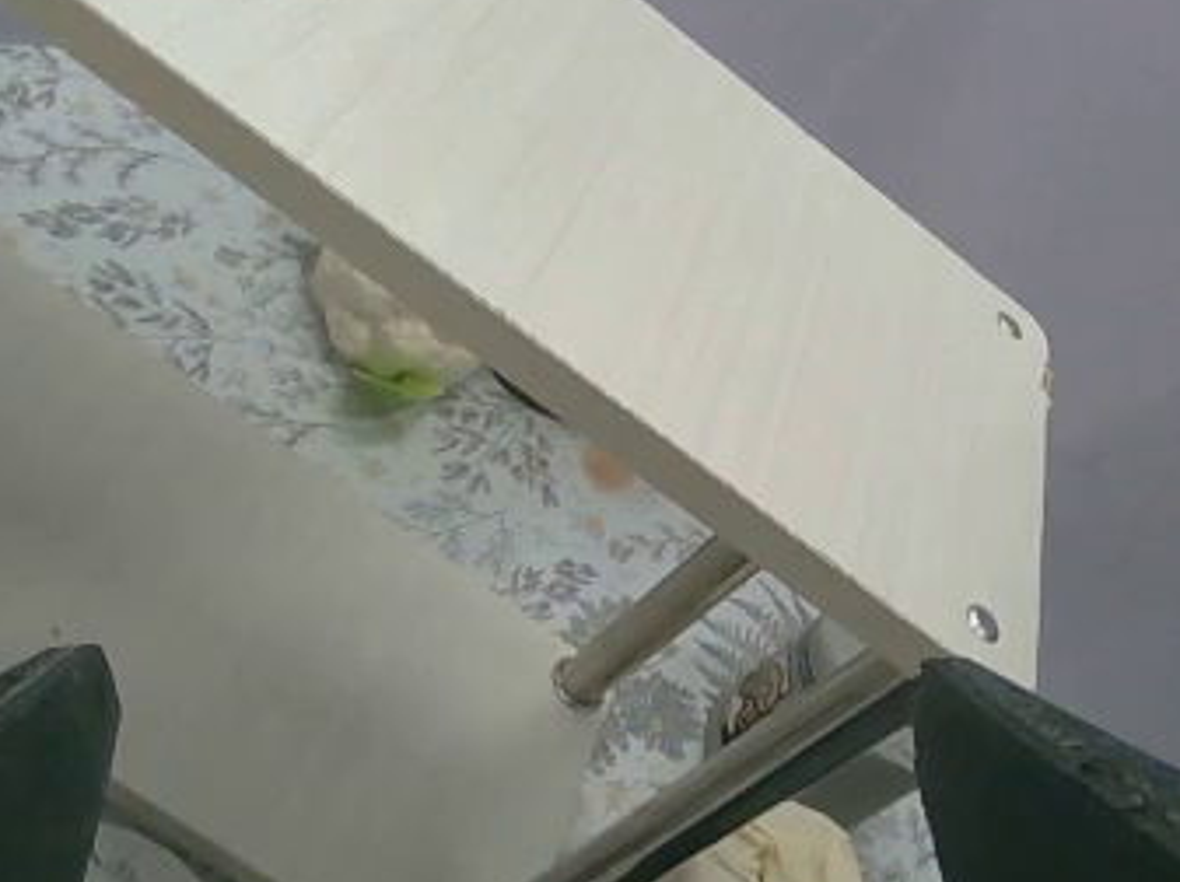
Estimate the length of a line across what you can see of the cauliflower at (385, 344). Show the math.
Real size ≈ 10.1 cm
Opposite edges: (308, 286), (443, 387)
Apparent size = √((443 - 308)² + (387 - 286)²) = 169 px
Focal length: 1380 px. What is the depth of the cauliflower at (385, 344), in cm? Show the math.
Distance = focal length × real size / apparent size = 1380 × 10.1 / 169 = 82.5 cm
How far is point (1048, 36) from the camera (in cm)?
80.0
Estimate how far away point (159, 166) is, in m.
0.820
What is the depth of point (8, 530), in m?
0.555
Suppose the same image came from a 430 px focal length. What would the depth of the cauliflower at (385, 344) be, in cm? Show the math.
Distance = focal length × real size / apparent size = 430 × 10.1 / 169 = 25.7 cm
